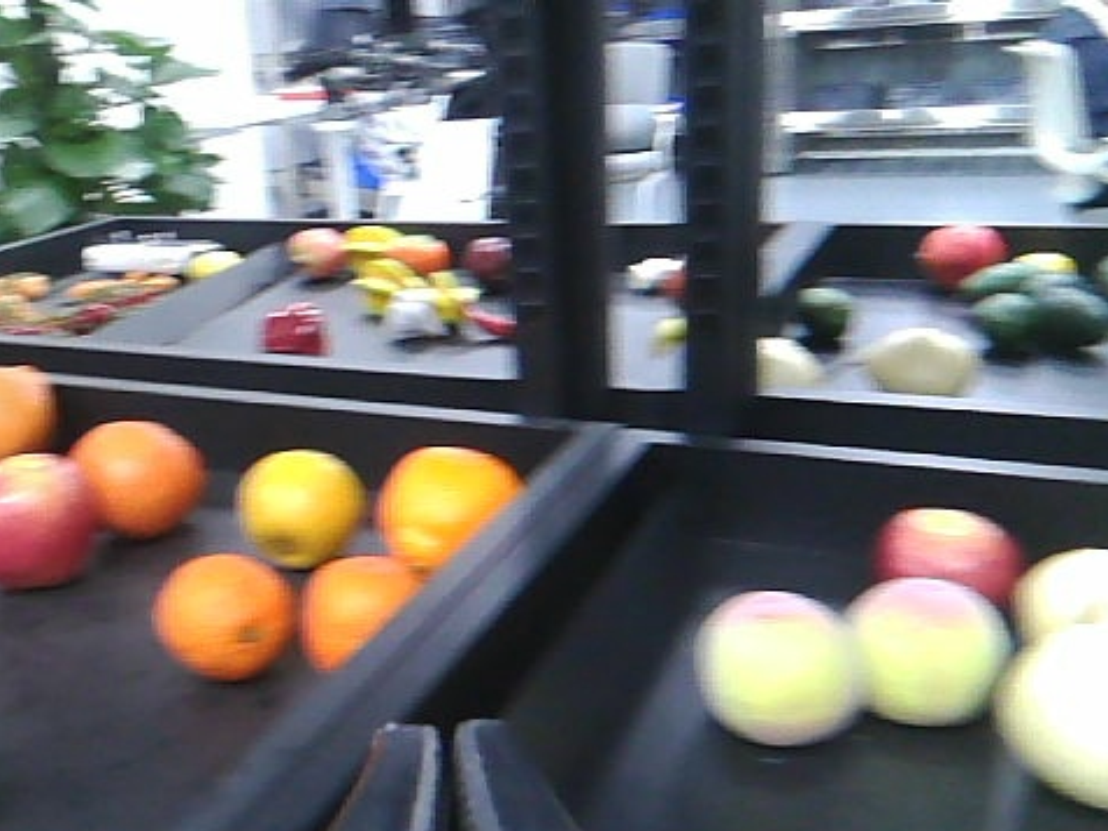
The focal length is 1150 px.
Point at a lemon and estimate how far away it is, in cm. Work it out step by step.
Location: (299, 501)
Edges: (257, 547), (342, 461)
Apparent size = √((342 − 257)² + (547 − 461)²) = 121 px
True size ≈ 8.5 cm
Depth = focal length × true size / apparent size = 1150 × 8.5 / 121 = 80.8 cm
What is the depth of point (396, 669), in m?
0.559
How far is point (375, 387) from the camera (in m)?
1.038
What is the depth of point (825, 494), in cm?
78.2
